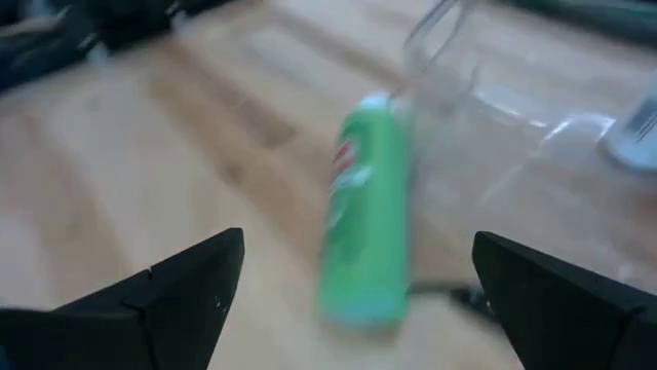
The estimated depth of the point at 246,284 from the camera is 21 centimetres.
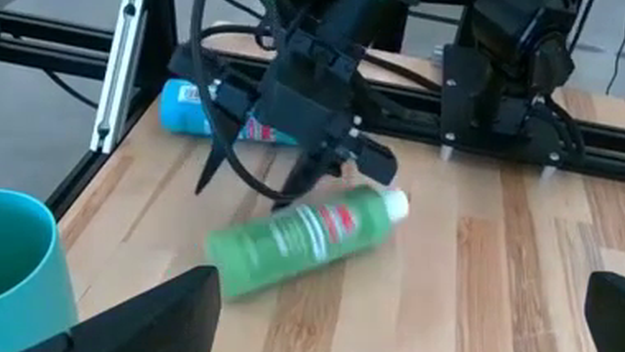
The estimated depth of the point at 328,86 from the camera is 36 centimetres.
